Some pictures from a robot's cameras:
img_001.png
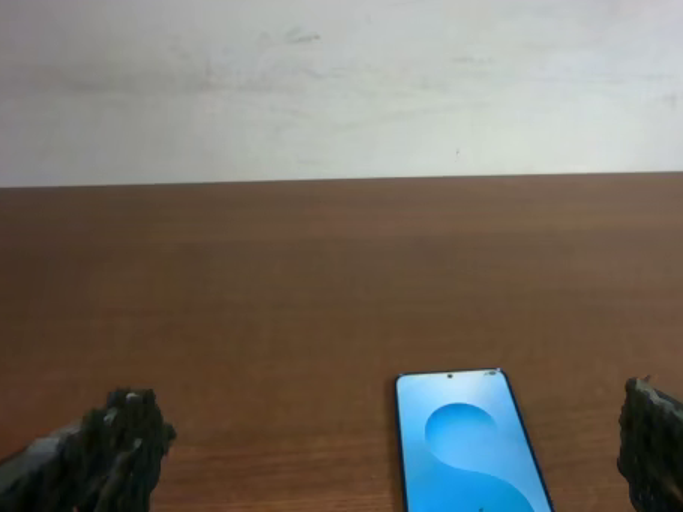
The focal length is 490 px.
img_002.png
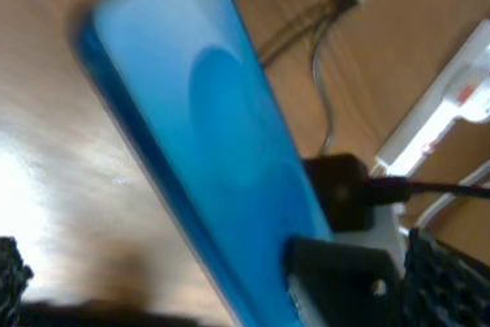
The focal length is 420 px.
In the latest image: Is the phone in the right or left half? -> left
